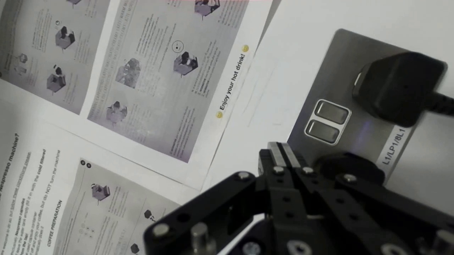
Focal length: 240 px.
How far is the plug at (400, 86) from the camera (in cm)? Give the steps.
True span ≈ 5.3 cm
Opposite edges: (392, 55), (411, 126)
Span in the image = sqrt((411 - 392)^2 + (126 - 55)^2) = 73 px
Depth = focal length * true span / span in the image = 240 * 5.3 / 73 = 17.4 cm
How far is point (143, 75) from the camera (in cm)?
23.3
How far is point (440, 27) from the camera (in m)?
0.186
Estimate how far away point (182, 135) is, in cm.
23.3
